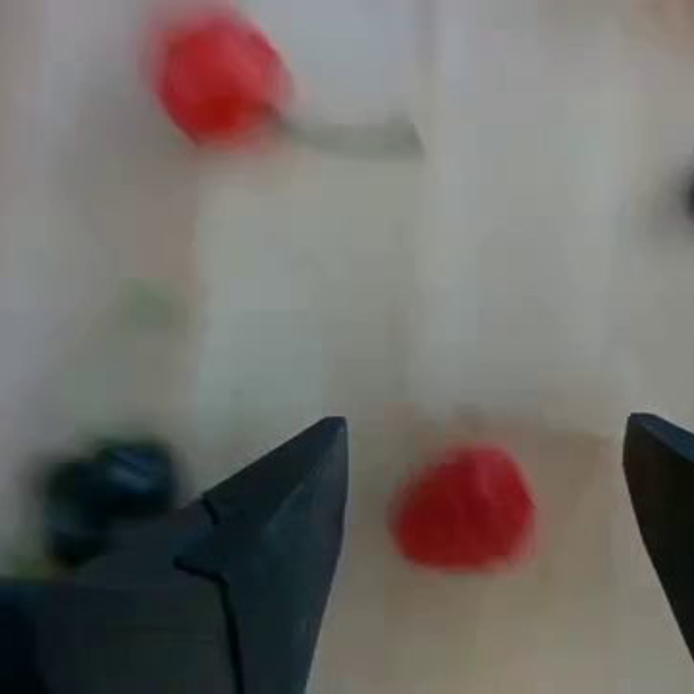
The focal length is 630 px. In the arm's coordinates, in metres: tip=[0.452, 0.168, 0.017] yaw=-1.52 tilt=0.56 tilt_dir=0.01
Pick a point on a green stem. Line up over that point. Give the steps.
Green stem: at (353, 139)
Going straight down, the gripper lands at: (494, 454)
Gap right in the image ≈ -0.030 m
Gap up in the image ≈ 0.071 m
Image right, in the arm's axes = (cos(yaw), sin(yaw)) = (cos(-1.52), sin(-1.52)) = (0.051, -0.999)
Image up, in the arm's axes = (-sin(yaw), cos(yaw)) = (0.999, 0.051)
Move = gap right * image right + gap up * image up = -0.030 * (0.051, -0.999) + 0.071 * (0.999, 0.051) = (0.069, 0.034) m
New position = tip + move = (0.452, 0.168) + (0.069, 0.034) = (0.521, 0.202) m
Distance to move = sqrt(0.069^2 + 0.034^2) = 0.077 m
Lined up already (within 0.02 m)? 0.077 >= 0.02, so no
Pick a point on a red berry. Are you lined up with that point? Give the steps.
Red berry: at (461, 506)
Going straight down, the gripper lands at: (494, 454)
Gap right in the image ≈ -0.007 m
Gap up in the image ≈ -0.010 m
Image right, in the arm's axes = (cos(yaw), sin(yaw)) = (cos(-1.52), sin(-1.52)) = (0.051, -0.999)
Image up, in the arm's axes = (-sin(yaw), cos(yaw)) = (0.999, 0.051)
Move = gap right * image right + gap up * image up = -0.007 * (0.051, -0.999) + (-0.010) * (0.999, 0.051) = (-0.010, 0.006) m
New position = tip + move = (0.452, 0.168) + (-0.010, 0.006) = (0.442, 0.174) m
Distance to move = sqrt((-0.010)^2 + 0.006^2) = 0.012 m
Lined up (within 0.02 m)? 0.012 < 0.02, so yes
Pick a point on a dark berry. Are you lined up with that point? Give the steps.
Dark berry: at (108, 480)
Going straight down, the gripper lands at: (494, 454)
Gap right in the image ≈ -0.068 m
Gap up in the image ≈ -0.006 m
Image right, in the arm's axes = (cos(yaw), sin(yaw)) = (cos(-1.52), sin(-1.52)) = (0.051, -0.999)
Image up, in the arm's axes = (-sin(yaw), cos(yaw)) = (0.999, 0.051)
Move = gap right * image right + gap up * image up = -0.068 * (0.051, -0.999) + (-0.006) * (0.999, 0.051) = (-0.009, 0.068) m
New position = tip + move = (0.452, 0.168) + (-0.009, 0.068) = (0.443, 0.236) m
Distance to move = sqrt((-0.009)^2 + 0.068^2) = 0.069 m
Lined up (within 0.02 m)? 0.069 >= 0.02, so no
